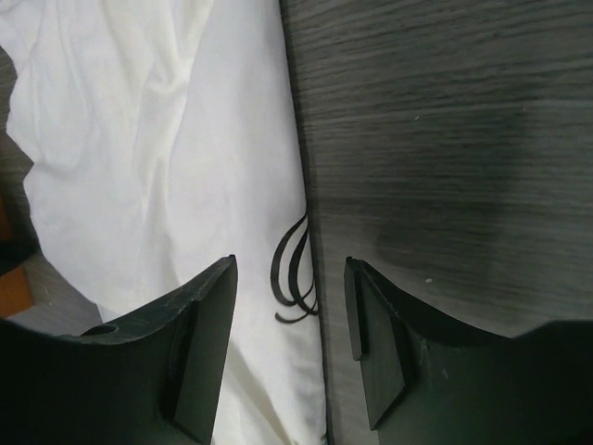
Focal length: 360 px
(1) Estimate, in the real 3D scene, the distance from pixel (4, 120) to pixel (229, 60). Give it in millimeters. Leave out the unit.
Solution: 307
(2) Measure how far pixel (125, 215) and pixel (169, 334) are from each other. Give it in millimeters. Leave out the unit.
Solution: 193
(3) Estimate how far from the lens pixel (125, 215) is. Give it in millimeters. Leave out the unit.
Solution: 241
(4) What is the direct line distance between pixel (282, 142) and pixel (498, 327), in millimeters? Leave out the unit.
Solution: 113
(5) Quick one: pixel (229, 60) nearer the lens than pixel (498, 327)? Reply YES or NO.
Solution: NO
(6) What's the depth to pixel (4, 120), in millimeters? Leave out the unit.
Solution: 338
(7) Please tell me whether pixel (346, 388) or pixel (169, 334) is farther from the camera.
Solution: pixel (346, 388)
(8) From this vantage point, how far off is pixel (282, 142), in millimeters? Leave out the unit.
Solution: 159
